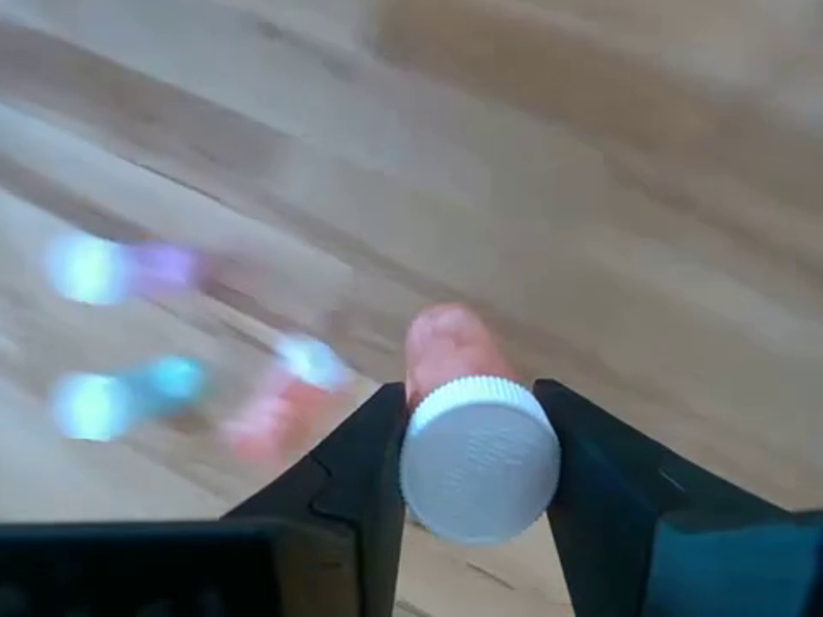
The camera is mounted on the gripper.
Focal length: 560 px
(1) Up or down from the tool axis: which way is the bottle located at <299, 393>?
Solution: Go down.
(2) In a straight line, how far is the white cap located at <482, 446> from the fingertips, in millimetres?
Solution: My estimate: 24 millimetres.
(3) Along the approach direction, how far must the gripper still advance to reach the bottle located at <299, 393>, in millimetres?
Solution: That'd be 138 millimetres.
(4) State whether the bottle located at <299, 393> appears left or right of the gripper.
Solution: Left!
